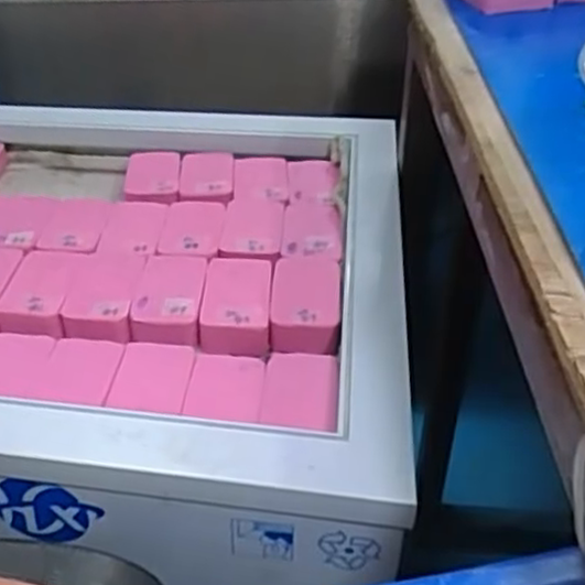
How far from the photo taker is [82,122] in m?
0.68

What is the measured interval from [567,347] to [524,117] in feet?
0.52

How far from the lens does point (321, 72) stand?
2.790 feet

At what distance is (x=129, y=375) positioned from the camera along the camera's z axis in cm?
48.0

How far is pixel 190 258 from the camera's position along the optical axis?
1.761ft

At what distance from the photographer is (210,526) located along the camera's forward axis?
1.299 feet

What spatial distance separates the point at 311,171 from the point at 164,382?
25.1cm

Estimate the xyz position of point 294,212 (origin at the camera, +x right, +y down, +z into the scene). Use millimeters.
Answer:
(1, -65, 594)

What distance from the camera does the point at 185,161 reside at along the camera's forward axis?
0.66 meters

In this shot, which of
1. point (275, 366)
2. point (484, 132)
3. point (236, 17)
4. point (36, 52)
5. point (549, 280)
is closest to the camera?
point (549, 280)

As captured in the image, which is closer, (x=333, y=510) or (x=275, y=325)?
(x=333, y=510)

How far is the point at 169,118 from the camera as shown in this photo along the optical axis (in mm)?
679

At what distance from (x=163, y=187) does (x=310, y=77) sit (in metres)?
0.33

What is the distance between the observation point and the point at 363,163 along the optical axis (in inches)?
24.63

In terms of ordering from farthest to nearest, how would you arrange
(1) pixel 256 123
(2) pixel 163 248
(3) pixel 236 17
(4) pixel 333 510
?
(3) pixel 236 17 → (1) pixel 256 123 → (2) pixel 163 248 → (4) pixel 333 510

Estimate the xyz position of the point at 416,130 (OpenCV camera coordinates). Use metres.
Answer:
(0.100, -0.133, 0.613)

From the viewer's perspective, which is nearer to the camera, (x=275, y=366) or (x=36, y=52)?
(x=275, y=366)

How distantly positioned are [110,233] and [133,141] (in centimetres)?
15.0

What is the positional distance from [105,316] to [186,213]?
5.18 inches

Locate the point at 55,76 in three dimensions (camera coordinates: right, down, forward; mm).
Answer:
(-320, -291, 953)

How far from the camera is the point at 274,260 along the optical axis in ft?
1.78

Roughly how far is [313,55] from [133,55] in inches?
9.00

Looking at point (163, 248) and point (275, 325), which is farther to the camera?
point (163, 248)
